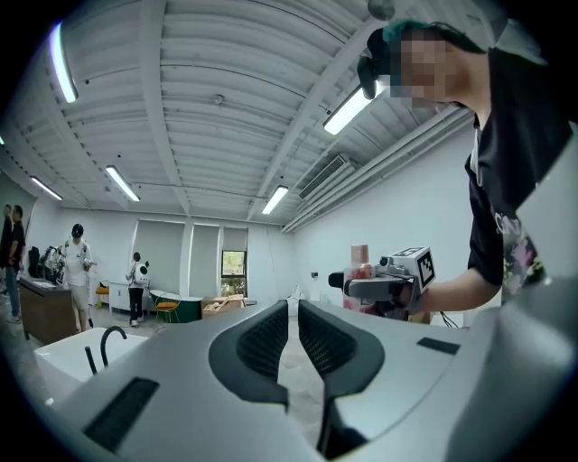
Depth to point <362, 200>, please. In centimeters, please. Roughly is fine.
Approximately 252 centimeters.
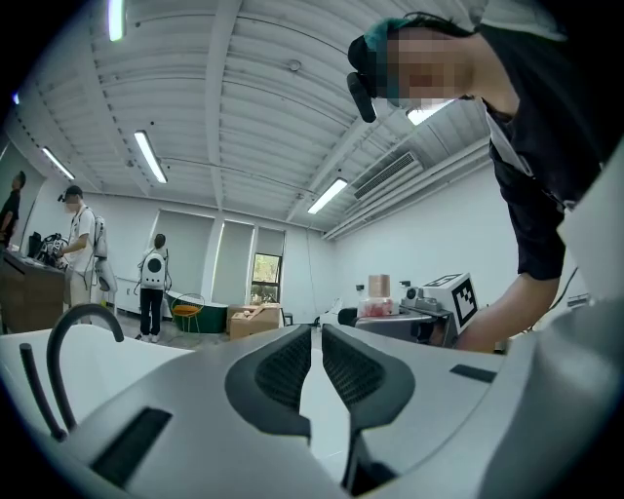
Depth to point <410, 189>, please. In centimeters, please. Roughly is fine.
Approximately 223 centimeters.
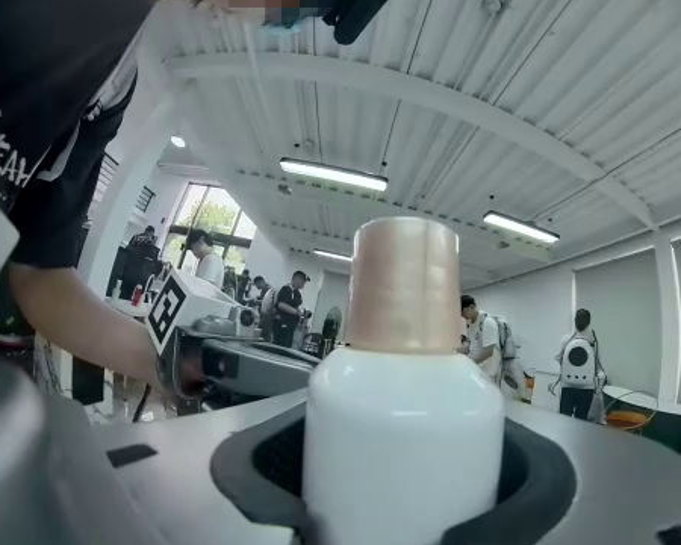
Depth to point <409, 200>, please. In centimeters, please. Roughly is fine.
Approximately 324 centimeters.
